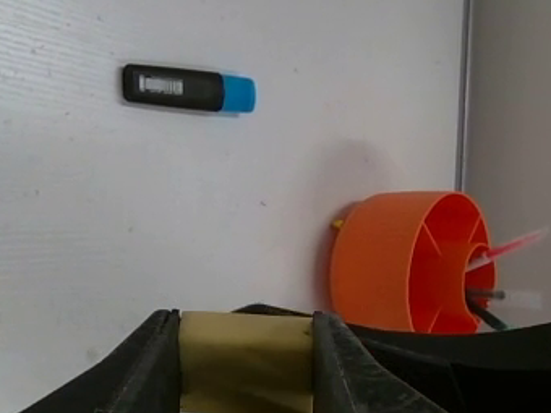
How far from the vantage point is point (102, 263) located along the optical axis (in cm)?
39.5

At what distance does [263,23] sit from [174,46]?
92mm

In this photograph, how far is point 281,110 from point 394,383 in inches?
17.01

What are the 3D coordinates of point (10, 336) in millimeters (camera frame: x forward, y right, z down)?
(352, -150, 73)

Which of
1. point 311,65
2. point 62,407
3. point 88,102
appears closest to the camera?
point 62,407

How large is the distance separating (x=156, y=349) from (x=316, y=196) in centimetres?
44.2

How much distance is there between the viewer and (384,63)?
624 mm

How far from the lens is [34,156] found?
364 mm

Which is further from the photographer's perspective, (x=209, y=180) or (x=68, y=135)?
(x=209, y=180)

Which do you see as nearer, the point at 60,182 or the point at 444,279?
the point at 60,182

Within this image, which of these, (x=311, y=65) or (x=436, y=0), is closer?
(x=311, y=65)

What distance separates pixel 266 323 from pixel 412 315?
41.6 centimetres

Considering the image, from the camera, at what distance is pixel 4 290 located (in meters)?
0.349

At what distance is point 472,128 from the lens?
2.633 ft

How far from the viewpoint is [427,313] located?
0.525 m

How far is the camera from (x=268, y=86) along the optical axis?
0.504m

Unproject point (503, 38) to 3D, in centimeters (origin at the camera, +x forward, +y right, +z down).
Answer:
(78.2, 27.6, -20.3)

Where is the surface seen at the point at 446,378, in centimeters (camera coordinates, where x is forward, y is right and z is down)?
(18.0, 4.9, 5.0)

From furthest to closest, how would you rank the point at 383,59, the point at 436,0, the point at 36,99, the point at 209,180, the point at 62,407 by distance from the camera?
the point at 436,0, the point at 383,59, the point at 209,180, the point at 36,99, the point at 62,407

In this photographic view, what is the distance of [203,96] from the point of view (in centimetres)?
43.6

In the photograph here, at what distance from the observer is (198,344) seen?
0.134 m

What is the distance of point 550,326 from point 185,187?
29.0 cm

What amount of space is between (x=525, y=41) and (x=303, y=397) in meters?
0.730
